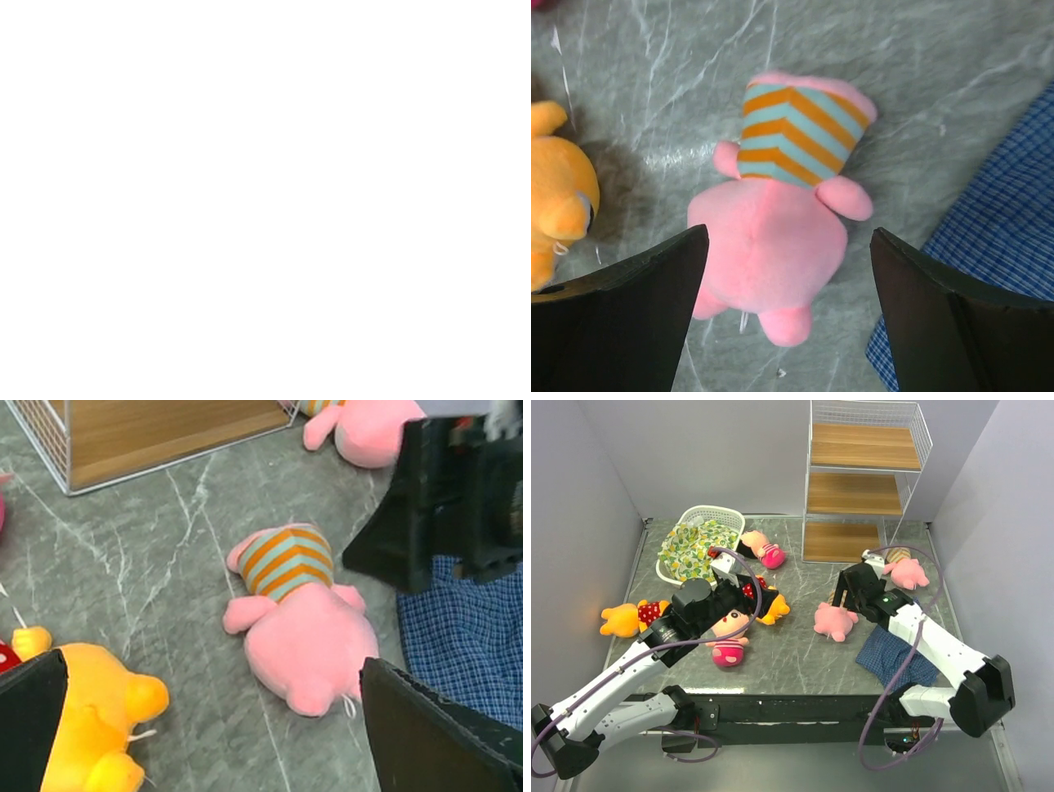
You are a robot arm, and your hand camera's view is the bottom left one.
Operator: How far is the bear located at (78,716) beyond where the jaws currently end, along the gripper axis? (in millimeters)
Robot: ~79 millimeters
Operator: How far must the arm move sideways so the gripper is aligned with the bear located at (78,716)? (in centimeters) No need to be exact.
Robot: left 10 centimeters
